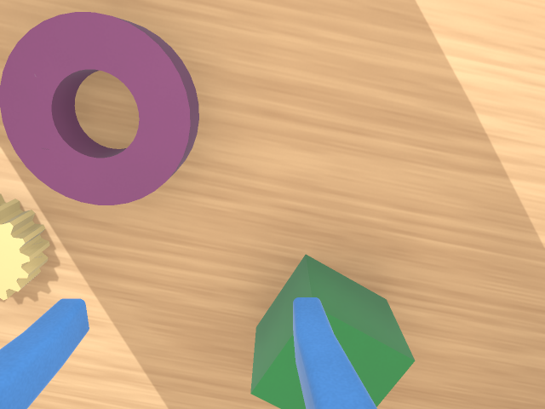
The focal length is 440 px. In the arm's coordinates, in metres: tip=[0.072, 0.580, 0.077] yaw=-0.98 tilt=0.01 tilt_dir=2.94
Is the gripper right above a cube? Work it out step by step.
Cube: pixel (351, 325)
Where the gripper would land: (215, 242)
Gap right in the picture: about 0.054 m
Gap up in the picture: about -0.015 m
Picture right, in the arm's axes = (cos(yaw), sin(yaw)) = (cos(-0.98), sin(-0.98)) = (0.557, -0.830)
Picture up, in the arm's axes = (-sin(yaw), cos(yaw)) = (0.830, 0.557)
Move = gap right * picture right + gap up * picture up = 0.054 * (0.557, -0.830) + (-0.015) * (0.830, 0.557) = (0.018, -0.053) m
Goal = tip + move = (0.072, 0.580) + (0.018, -0.053) = (0.090, 0.527) m
Distance to move = sqrt(0.018^2 + (-0.053)^2) = 0.056 m
Lined up (within 0.02 m)? 0.056 >= 0.02, so no
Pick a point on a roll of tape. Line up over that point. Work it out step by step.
Roll of tape: pixel (56, 127)
Where the gripper would land: (215, 242)
Gap right in the picture: about -0.054 m
Gap up in the picture: about 0.053 m
Picture right, in the arm's axes = (cos(yaw), sin(yaw)) = (cos(-0.98), sin(-0.98)) = (0.557, -0.830)
Picture up, in the arm's axes = (-sin(yaw), cos(yaw)) = (0.830, 0.557)
Move = gap right * picture right + gap up * picture up = -0.054 * (0.557, -0.830) + 0.053 * (0.830, 0.557) = (0.014, 0.074) m
Goal = tip + move = (0.072, 0.580) + (0.014, 0.074) = (0.086, 0.654) m
Distance to move = sqrt(0.014^2 + 0.074^2) = 0.075 m
Lined up before moving (within 0.02 m)? 0.075 >= 0.02, so no
